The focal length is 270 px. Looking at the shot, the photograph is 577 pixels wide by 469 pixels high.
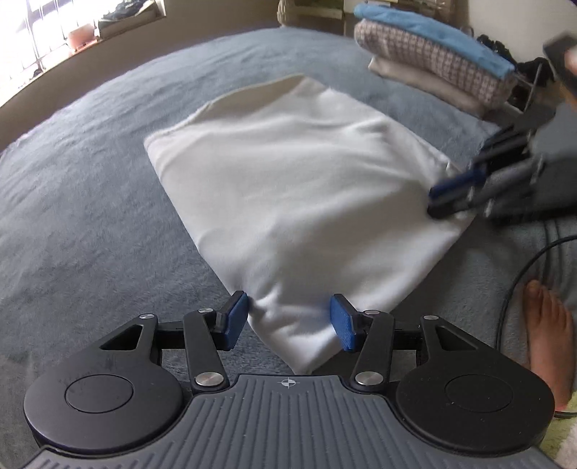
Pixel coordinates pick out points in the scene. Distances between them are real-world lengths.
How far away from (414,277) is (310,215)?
0.077 meters

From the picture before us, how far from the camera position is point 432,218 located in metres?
0.177

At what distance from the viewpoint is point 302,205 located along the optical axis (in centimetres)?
16.8

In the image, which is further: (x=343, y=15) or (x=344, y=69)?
(x=343, y=15)

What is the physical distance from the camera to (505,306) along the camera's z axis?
0.510 feet

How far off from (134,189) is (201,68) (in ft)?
1.325

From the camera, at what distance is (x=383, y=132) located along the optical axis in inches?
8.74

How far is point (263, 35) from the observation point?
0.683 m

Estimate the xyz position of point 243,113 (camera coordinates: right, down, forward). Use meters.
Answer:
(-0.046, -0.122, 0.248)

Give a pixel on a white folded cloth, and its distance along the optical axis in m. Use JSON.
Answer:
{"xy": [296, 188], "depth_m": 0.179}

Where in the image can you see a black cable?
(522, 273)

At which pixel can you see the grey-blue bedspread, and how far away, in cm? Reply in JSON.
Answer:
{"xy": [90, 180], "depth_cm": 26.3}

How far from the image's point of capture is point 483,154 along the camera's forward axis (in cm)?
16.4

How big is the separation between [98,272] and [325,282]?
0.185 m

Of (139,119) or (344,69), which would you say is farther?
(344,69)

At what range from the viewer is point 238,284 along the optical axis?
0.143m

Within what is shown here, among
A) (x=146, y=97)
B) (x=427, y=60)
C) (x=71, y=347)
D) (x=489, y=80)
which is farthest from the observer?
(x=146, y=97)

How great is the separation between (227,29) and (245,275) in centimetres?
160.7

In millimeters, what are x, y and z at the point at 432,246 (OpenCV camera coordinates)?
(99, 8, 166)

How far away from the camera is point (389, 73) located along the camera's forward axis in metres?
0.419
